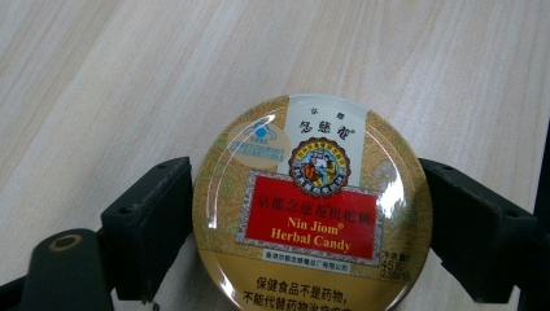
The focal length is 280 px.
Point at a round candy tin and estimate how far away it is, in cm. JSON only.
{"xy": [311, 204], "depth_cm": 8.3}
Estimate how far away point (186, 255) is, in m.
0.101
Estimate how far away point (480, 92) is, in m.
0.119
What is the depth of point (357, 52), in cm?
12.1
